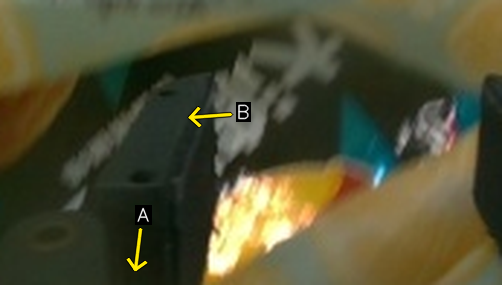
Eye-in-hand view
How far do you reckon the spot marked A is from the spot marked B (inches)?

That's roughly 1 inch.

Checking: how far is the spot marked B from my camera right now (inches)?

About 4 inches.

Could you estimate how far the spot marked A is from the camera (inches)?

About 3 inches.

